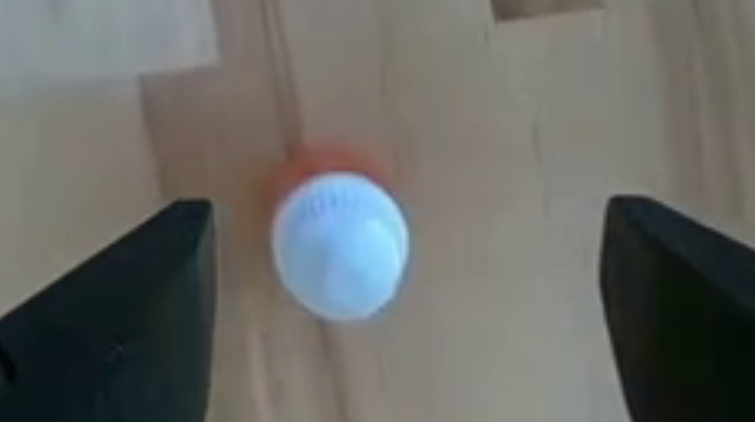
(1) Ignore everything else; how wide is the tiny white-capped vial? No need to be exact.
Solution: Somewhere near 2 cm.
(2) In this picture, how far from the camera is the tiny white-capped vial? No need to be exact.
Solution: The camera is 13 cm from the tiny white-capped vial.
